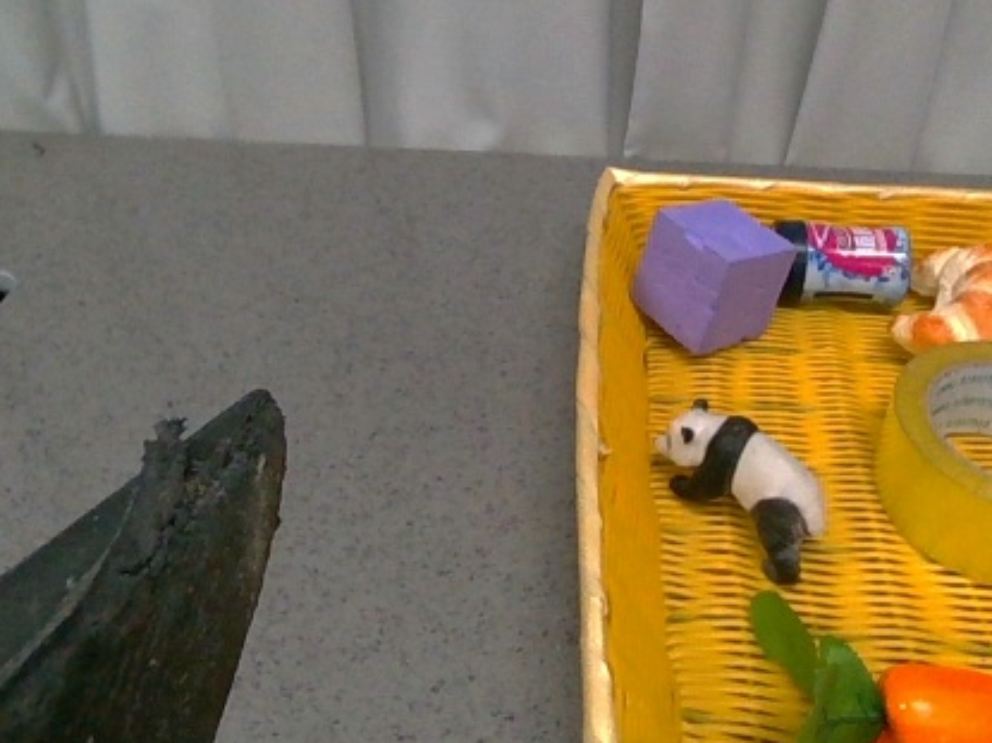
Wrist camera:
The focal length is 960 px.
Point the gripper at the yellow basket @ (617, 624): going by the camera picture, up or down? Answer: down
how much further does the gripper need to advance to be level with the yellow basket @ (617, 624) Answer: around 13.8 centimeters
